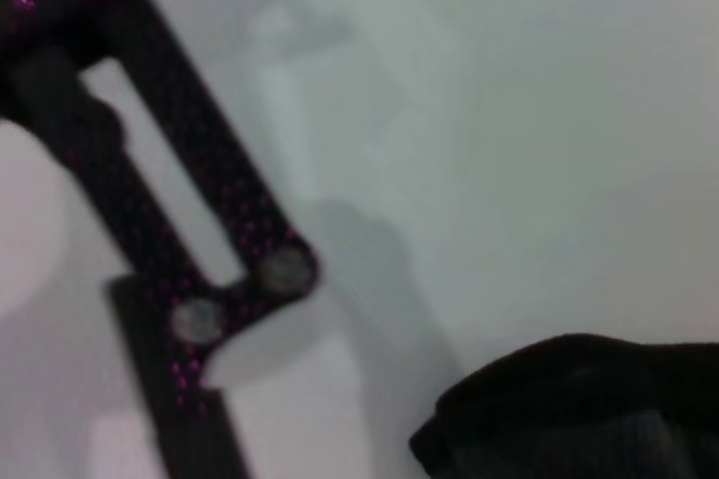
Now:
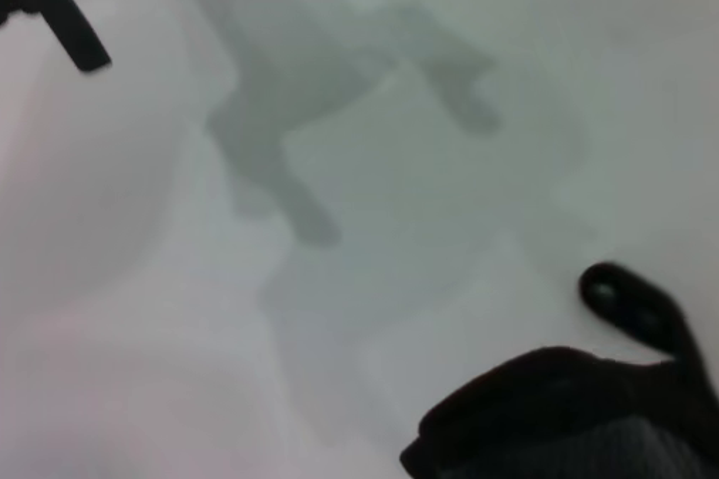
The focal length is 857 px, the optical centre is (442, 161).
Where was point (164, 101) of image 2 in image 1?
[37, 192]
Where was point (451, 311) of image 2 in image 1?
out of view
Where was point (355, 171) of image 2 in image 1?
[334, 428]
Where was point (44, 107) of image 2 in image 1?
out of view
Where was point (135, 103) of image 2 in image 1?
out of view
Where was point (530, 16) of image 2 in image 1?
[646, 194]
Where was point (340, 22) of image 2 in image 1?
[352, 114]
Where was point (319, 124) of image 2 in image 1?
[288, 313]
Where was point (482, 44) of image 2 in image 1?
[566, 227]
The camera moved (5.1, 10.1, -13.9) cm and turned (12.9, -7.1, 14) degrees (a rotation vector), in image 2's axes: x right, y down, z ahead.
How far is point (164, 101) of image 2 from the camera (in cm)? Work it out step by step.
Same point in image 1: (37, 192)
Lens distortion: small
With the camera's turn undone = (37, 192) rotated by (-12.9, 7.1, -14) degrees = (187, 468)
Shift in y = 468 − 101 = 367 px
Pixels from centre = 468 − 161 = 307 px
Depth = (focal length × move down − pixels from centre × move ahead) ÷ shift = (857 × 10.1 − 307 × (-13.9)) ÷ 367 = (8655.7 − (-4267.3)) ÷ 367 = 12923 ÷ 367 = 35.2 cm
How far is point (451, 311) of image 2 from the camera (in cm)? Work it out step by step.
Same point in image 1: out of view, so can't triangulate
Depth by eye ≈ 27.8 cm
